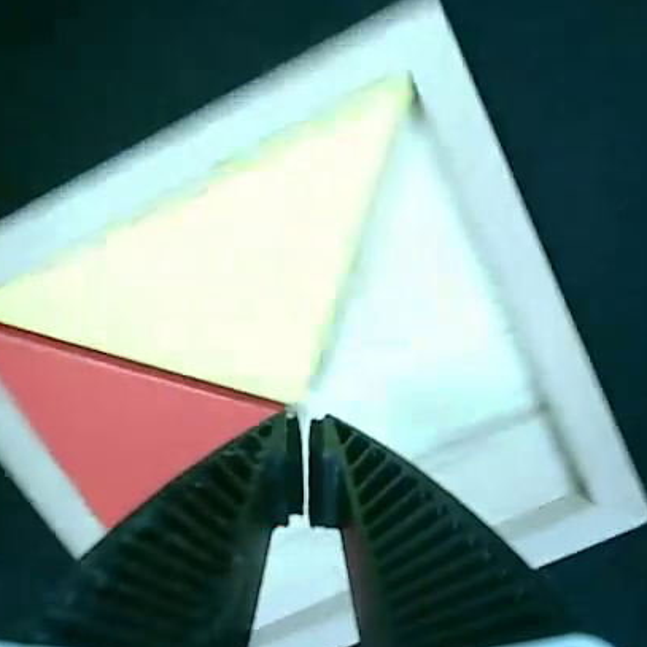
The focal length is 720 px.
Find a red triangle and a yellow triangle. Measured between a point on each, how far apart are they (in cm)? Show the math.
Red triangle: pixel (123, 425), depth ≈ 15.0 cm
Yellow triangle: pixel (213, 290), depth ≈ 14.3 cm
Gap in the image plane ≈ 3.4 cm
Depth gap = 15.0 - 14.3 = 0.7 cm
Distance = √(gap in the image plane² + depth gap²) = √(3.4² + 0.7²) = 3.5 cm
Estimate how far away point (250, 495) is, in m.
0.107
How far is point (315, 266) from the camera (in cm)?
14.5
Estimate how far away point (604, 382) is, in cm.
16.0
